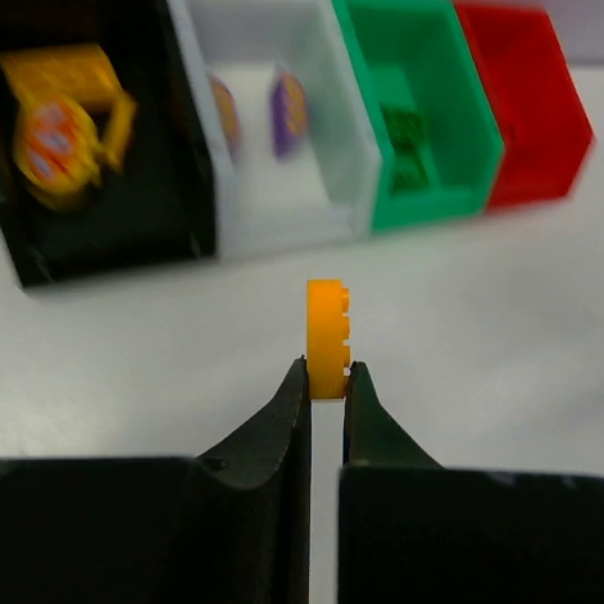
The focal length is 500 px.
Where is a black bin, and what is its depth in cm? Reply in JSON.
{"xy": [113, 250], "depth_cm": 30.9}
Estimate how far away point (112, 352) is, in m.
0.334
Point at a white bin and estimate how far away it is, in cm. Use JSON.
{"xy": [291, 225], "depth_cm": 36.4}
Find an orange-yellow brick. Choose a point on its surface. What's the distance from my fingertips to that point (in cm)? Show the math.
Where the fingertips would meet: pixel (333, 370), depth ≈ 14.9 cm
Orange-yellow brick: pixel (328, 335), depth ≈ 13.2 cm
Forward = object depth − fingertip depth = 13.2 − 14.9 = -1.7 cm
Right of the fingertips ≈ -0.1 cm
Down from the fingertips ≈ -1.1 cm
Total distance = √(forward² + right² + down²) = √((-1.7)² + (-0.1)² + (-1.1)²) = 2.0 cm
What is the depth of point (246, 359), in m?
0.370
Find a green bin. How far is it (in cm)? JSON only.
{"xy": [426, 205], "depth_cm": 41.8}
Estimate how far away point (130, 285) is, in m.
0.348
